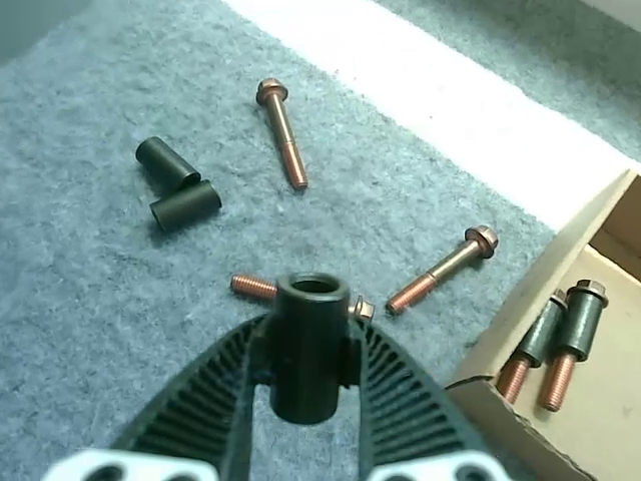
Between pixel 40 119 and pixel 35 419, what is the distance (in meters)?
0.168

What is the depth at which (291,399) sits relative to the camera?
0.117 m

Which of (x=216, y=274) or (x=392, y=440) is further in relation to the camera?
(x=216, y=274)

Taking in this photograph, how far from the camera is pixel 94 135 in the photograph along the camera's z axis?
0.266 m

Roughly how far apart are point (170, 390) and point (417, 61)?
302 millimetres

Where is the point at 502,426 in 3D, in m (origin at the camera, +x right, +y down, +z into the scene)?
(0.076, 0.082, 0.202)

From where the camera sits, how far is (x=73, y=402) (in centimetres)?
20.5

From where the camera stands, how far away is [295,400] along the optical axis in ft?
0.384

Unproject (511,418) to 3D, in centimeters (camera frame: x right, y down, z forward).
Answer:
(7.5, 7.4, 18.9)

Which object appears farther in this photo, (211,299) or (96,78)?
(96,78)

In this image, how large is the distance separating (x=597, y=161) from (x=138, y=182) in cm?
29.7

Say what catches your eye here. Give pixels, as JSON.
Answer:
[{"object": "dark sleeve", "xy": [312, 295]}]

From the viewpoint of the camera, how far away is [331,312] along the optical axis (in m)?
0.113

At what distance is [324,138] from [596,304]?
18.2cm

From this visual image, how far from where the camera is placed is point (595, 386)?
240 millimetres

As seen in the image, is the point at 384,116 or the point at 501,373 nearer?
the point at 501,373

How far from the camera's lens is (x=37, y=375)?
0.680ft

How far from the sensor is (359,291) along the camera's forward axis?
246 millimetres
